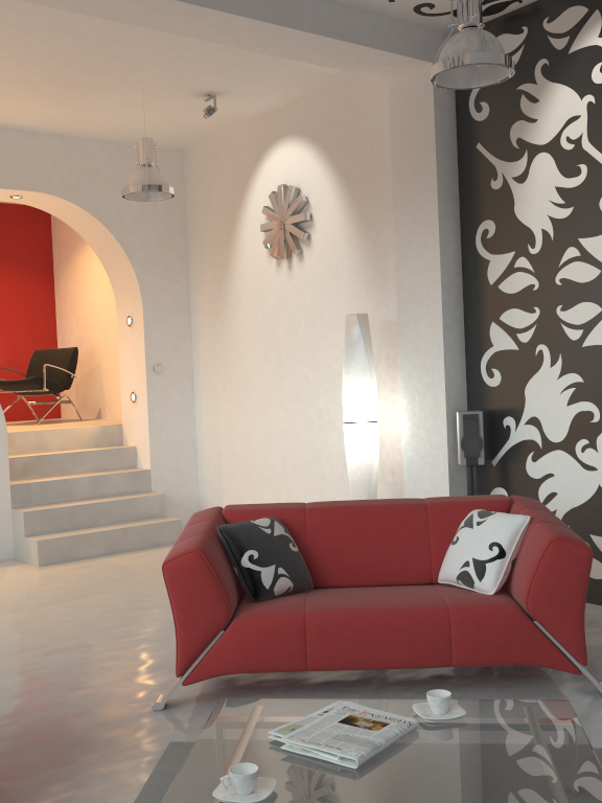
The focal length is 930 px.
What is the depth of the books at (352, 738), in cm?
277.8
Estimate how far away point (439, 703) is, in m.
2.890
